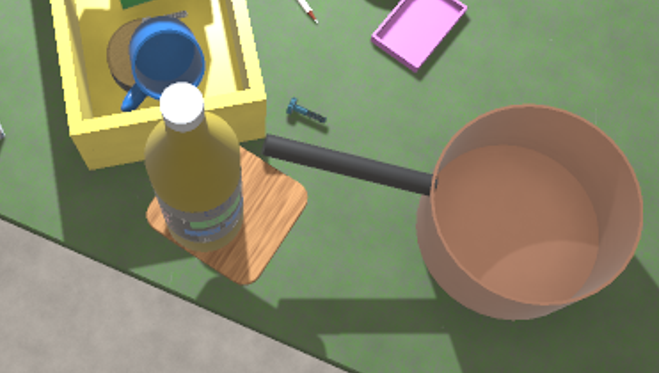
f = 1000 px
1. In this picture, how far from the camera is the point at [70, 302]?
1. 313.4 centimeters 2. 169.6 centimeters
2.
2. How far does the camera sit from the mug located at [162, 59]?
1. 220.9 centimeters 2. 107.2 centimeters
2.
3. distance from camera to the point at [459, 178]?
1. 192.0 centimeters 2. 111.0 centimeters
2.
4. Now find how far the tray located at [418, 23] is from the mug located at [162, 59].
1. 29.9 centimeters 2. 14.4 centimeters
1.
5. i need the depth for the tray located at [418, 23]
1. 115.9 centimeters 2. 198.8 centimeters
1.
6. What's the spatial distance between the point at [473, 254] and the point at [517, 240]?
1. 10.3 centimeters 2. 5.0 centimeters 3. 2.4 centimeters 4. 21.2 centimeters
2.
